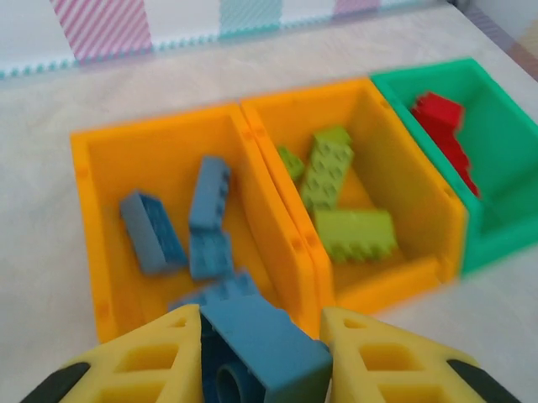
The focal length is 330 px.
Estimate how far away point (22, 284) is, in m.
0.243
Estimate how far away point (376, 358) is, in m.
0.064
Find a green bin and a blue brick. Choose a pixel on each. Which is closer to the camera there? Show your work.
Green bin: pixel (504, 231), depth ≈ 26.6 cm
Blue brick: pixel (265, 353), depth ≈ 6.7 cm
Depths: 6.7 < 26.6
Closer: blue brick
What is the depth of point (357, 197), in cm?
31.3
